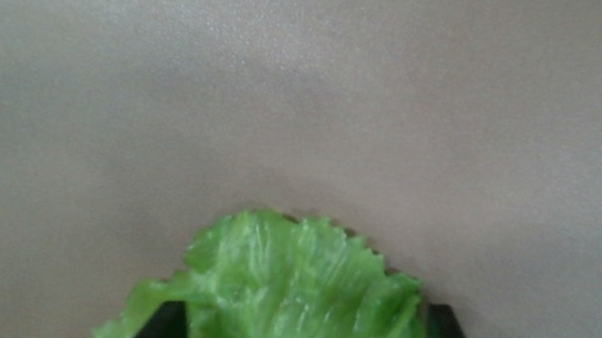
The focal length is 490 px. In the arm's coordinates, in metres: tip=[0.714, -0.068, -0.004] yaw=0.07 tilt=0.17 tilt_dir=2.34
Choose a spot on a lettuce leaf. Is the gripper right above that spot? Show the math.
Lettuce leaf: pixel (290, 270)
Where the gripper would land: (309, 321)
Offset right in the image ≈ -0.004 m
Offset up in the image ≈ 0.020 m
Image right, in the arm's axes = (cos(yaw), sin(yaw)) = (cos(0.07), sin(0.07)) = (0.998, 0.070)
Image up, in the arm's axes = (-sin(yaw), cos(yaw)) = (-0.070, 0.998)
Move = offset right × image right + offset up × image up = -0.004 × (0.998, 0.070) + 0.020 × (-0.070, 0.998) = (-0.005, 0.020) m
New position = tip + move = (0.714, -0.068) + (-0.005, 0.020) = (0.709, -0.048) m
Distance to move = √((-0.005)² + 0.020²) = 0.021 m
Lined up (within 0.02 m)? 0.021 ≥ 0.02, so no
